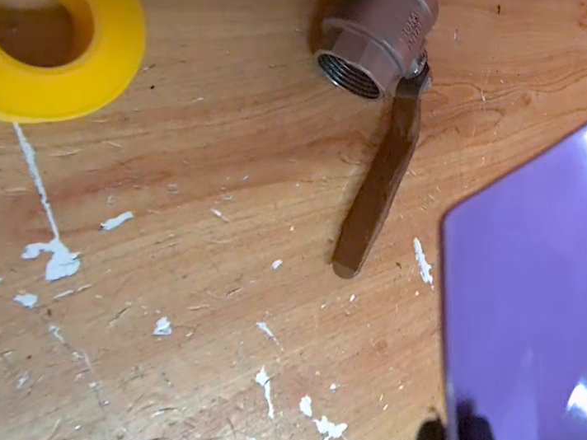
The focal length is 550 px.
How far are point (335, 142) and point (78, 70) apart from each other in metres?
0.119

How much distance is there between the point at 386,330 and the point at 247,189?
0.358ft

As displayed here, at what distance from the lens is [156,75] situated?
0.755 feet

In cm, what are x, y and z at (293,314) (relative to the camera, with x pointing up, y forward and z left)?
(-3.9, 27.4, -0.3)

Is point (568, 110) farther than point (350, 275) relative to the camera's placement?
Yes

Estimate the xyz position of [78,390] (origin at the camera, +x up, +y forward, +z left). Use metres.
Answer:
(-0.053, 0.233, 0.069)

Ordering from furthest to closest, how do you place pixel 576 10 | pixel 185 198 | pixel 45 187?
pixel 576 10
pixel 185 198
pixel 45 187

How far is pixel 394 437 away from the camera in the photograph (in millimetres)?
316

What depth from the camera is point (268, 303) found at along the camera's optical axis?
0.877ft

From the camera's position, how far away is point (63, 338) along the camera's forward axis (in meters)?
0.228

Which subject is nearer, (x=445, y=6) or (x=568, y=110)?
(x=445, y=6)

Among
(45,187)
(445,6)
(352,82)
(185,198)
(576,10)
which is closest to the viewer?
(45,187)

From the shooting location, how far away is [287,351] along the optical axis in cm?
27.5

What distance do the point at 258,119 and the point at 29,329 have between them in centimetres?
10.5

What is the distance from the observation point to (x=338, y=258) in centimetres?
27.9

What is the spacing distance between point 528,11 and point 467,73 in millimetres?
80

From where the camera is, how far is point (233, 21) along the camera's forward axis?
24.2 centimetres

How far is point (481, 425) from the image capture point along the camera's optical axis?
9.1cm

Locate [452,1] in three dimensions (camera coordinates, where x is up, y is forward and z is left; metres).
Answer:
(0.122, 0.306, -0.093)

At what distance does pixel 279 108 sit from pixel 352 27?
0.048 meters

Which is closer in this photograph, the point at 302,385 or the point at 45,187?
the point at 45,187

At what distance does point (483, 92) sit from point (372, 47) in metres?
0.128

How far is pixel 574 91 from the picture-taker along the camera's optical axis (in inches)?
15.11
